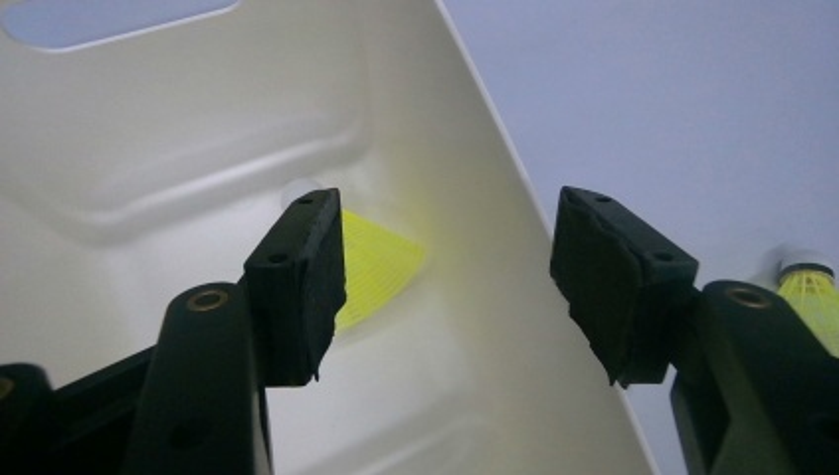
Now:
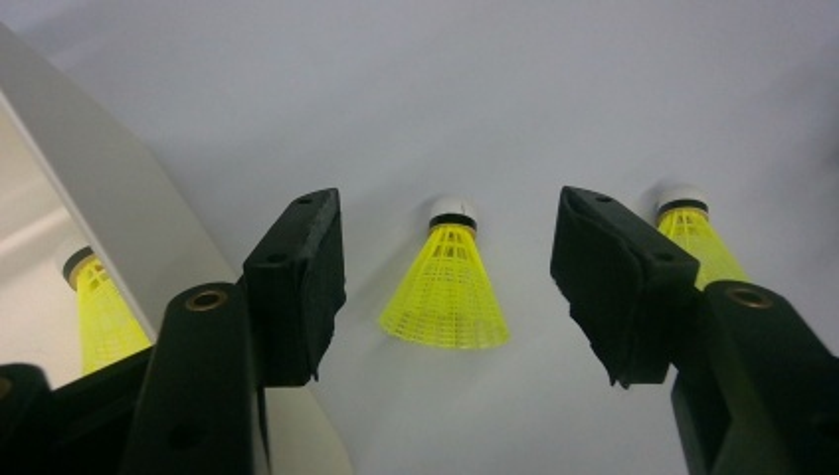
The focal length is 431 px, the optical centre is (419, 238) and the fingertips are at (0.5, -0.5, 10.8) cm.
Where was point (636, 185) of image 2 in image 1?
[760, 242]
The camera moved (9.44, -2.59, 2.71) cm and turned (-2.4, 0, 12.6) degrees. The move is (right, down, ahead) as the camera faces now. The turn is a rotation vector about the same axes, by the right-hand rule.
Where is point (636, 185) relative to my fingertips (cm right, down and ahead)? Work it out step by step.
Match in image 1: (760, 242)
Lens distortion: small
Without the rotation = (760, 242) rotated by (2.4, 0, -12.6) degrees = (752, 149)
Shift in x = 752 - 636 = 116 px
Pixels from centre = 752 - 419 = 333 px
Depth = (focal length * move right - pixels from centre * move ahead) / shift = (431 * 9.44 - 333 * 2.71) / 116 = (4068.64 - 902.43) / 116 = 3166.21 / 116 = 27.3 cm
Right of the camera = (x - centre x) * depth / focal length = (636 - 419) * 27.3 / 431 = 13.7 cm
Down from the camera = (y - centre y) * depth / focal length = (185 - 238) * 27.3 / 431 = -3.4 cm
From the fingertips = (right, down, depth) - fingertips = (13.7, -3.4, 27.3) - (0.5, -0.5, 10.8) = (13.2, -2.9, 16.5) cm
Is that point where the fingertips would close? no
